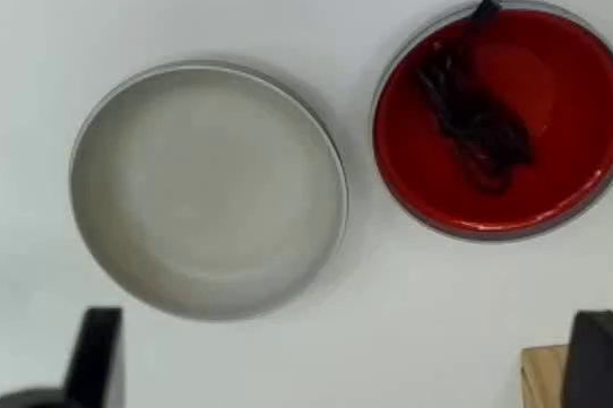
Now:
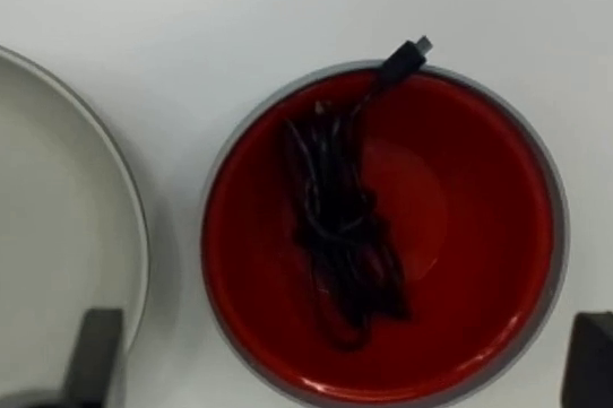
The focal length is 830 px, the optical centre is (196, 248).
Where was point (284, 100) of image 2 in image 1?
[413, 49]
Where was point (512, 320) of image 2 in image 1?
[607, 155]
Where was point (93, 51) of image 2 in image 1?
[272, 35]
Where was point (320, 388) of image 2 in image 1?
[478, 228]
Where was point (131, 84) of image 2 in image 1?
[303, 50]
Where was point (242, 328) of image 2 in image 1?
[415, 202]
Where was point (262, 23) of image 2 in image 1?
out of view
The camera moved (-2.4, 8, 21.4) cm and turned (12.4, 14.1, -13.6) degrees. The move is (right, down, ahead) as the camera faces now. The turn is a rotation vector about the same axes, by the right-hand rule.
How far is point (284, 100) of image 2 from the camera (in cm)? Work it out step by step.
Same point in image 1: (413, 49)
Lens distortion: small
Corrected for the turn = (413, 49) rotated by (-12.4, -14.1, 13.6) degrees = (220, 265)
Parallax in y = 265 − 100 = 165 px
Pixels from centre = 265 − 248 = 17 px
Depth = (focal length × move down − pixels from centre × move ahead) / parallax = (830 × 8 − 17 × 21.4) / 165 = (6640 − 363.8) / 165 = 6276.2 / 165 = 38.0 cm
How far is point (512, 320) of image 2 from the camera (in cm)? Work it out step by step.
Same point in image 1: (607, 155)
Lens distortion: small
Corrected for the turn = (607, 155) rotated by (-12.4, -14.1, 13.6) degrees = (369, 404)
Parallax in x = 369 − 512 = -143 px
Pixels from centre = 369 − 196 = 173 px
Depth = (focal length × move right − pixels from centre × move ahead) / parallax = (830 × (-2.4) − 173 × 21.4) / (-143) = (-1992 − 3702.2) / (-143) = -5694.2 / (-143) = 39.8 cm
